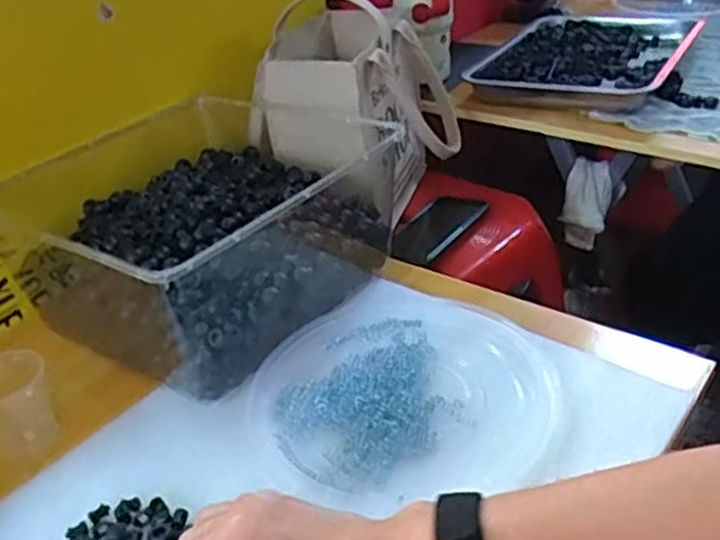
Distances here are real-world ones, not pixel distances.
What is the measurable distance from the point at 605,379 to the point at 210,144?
54.3 cm

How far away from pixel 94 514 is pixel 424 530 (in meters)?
0.285

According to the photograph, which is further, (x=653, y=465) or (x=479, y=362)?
(x=479, y=362)

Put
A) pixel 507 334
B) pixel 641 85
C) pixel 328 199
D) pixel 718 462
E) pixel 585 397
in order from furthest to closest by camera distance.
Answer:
pixel 641 85, pixel 328 199, pixel 507 334, pixel 585 397, pixel 718 462

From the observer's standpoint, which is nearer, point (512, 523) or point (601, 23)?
point (512, 523)

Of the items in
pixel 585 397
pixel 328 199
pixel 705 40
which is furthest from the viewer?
pixel 705 40

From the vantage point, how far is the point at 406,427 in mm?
591

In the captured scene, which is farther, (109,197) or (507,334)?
(109,197)

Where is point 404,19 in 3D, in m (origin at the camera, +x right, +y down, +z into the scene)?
(0.056, -0.315, 0.938)

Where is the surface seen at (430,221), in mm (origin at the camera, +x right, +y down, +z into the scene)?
(102, -70, 1075)

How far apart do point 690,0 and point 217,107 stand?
0.861 m

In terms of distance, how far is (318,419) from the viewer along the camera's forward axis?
0.612m

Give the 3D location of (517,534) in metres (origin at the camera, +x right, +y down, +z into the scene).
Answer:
(0.080, 0.134, 0.376)

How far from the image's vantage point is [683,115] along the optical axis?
3.044 ft

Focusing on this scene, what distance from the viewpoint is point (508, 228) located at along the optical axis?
0.969 meters

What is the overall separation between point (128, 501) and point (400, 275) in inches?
14.53

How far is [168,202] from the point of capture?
29.59 inches

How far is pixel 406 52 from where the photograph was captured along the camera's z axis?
952mm

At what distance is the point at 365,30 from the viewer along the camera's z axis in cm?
101.6

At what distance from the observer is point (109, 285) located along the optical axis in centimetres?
63.8

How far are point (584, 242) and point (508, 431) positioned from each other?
63.0 cm

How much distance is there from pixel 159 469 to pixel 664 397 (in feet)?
1.343

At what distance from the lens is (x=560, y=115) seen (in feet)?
3.175
